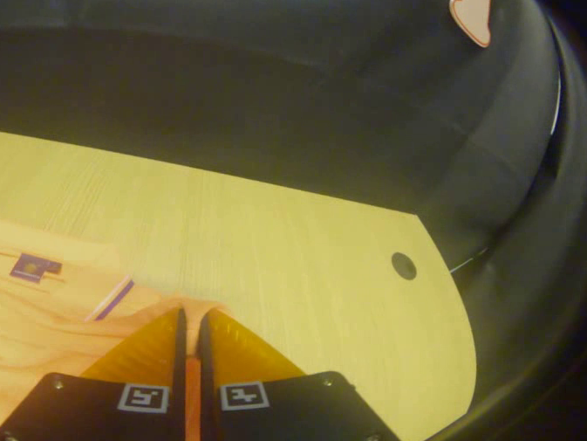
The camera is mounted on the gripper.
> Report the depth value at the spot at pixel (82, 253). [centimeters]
18.2
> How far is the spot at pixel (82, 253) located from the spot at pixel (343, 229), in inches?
12.2
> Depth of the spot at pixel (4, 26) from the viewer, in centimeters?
10.5
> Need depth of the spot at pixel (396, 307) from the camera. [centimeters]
31.7
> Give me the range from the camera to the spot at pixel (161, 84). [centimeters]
24.7
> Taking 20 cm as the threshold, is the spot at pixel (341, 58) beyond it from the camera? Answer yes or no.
Yes.
